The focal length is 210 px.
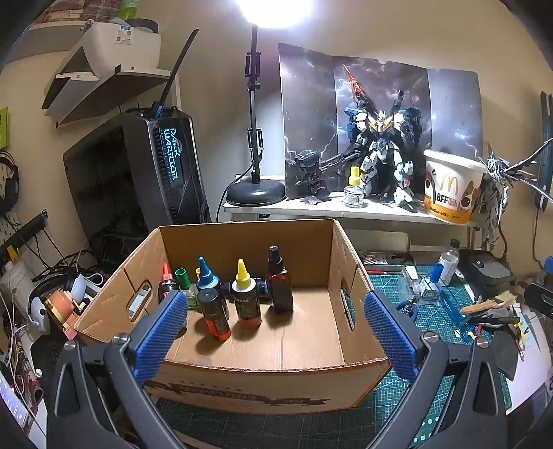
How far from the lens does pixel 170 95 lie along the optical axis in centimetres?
48.4

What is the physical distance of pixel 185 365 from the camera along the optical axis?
13.9 centimetres

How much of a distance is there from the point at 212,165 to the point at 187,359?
0.523m

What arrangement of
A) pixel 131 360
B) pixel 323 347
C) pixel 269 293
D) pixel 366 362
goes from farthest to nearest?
pixel 269 293 → pixel 323 347 → pixel 366 362 → pixel 131 360

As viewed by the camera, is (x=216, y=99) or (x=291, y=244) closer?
(x=291, y=244)

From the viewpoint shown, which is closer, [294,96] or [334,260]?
[334,260]

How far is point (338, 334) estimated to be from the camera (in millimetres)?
317

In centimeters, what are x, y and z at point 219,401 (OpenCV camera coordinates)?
(-6.5, 19.6, 18.2)

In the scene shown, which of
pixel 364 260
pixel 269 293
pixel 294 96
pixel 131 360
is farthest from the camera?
pixel 364 260

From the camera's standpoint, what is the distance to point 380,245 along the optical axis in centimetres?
51.0

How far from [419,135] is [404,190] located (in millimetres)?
136

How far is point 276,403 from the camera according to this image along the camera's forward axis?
17.6 cm

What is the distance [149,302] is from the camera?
0.313 meters

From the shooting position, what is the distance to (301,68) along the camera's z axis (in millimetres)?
394

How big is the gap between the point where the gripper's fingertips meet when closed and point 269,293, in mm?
242

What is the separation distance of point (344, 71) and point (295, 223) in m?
0.433

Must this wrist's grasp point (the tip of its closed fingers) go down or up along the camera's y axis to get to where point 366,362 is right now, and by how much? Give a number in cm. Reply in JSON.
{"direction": "down", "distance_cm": 6.6}

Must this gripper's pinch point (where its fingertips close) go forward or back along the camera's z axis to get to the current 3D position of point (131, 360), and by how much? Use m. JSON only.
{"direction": "back", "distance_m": 0.075}

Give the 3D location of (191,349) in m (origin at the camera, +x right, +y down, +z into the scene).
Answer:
(-0.142, 0.197, 0.297)

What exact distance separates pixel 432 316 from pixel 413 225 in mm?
258

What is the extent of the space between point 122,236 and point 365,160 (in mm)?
870

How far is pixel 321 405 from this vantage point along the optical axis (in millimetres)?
181

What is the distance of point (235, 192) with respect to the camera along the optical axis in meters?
0.489

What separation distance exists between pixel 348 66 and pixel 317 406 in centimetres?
69.5

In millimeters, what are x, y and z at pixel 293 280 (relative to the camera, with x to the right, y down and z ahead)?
(36, 99, 423)

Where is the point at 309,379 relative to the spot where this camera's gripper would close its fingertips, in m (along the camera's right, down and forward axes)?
(0.027, 0.084, 0.010)

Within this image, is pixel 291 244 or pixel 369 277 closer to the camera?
pixel 291 244
